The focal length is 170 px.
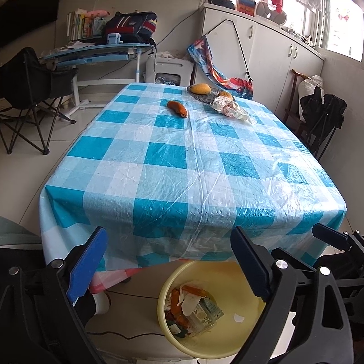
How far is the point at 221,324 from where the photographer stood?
34.3 centimetres

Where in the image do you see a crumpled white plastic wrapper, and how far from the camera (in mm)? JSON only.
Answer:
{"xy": [231, 109], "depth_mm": 355}

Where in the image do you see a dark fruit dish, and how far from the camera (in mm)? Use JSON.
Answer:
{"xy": [204, 94], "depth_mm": 477}

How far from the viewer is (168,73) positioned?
1.12 m

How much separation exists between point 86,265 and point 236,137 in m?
0.31

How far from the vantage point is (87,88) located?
130.8 centimetres

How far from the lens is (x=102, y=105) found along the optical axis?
51.36 inches

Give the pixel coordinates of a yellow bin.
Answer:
(248, 333)

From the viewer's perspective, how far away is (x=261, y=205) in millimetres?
188

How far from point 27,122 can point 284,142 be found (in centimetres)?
164.3

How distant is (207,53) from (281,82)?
689 mm

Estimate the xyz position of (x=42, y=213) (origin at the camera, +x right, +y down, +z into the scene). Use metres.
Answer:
(-0.162, 0.038, 0.151)

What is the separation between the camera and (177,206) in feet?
0.56

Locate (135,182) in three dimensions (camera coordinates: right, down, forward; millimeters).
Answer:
(-51, 0, 183)

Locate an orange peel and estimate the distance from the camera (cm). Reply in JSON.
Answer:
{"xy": [176, 108], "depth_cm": 33.7}

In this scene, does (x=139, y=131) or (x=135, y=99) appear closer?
(x=139, y=131)

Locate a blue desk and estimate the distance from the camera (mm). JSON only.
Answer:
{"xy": [96, 53], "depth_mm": 813}

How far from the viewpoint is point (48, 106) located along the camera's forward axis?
1018 mm

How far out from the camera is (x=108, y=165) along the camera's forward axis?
19.6cm

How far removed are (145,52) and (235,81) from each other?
0.72 meters

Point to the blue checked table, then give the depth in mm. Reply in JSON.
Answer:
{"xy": [169, 157], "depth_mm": 228}

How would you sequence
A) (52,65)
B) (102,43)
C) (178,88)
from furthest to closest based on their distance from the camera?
(52,65) → (102,43) → (178,88)

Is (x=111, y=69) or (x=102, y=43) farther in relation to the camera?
(x=111, y=69)
